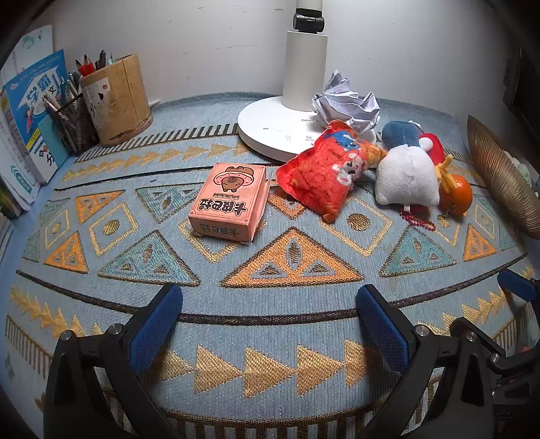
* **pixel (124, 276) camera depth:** 4.5 in.
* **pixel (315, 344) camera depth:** 3.7 in.
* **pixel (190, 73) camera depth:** 9.1 in.
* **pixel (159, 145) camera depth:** 8.2 in.
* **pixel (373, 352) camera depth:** 3.5 in.
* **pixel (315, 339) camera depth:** 3.8 in.
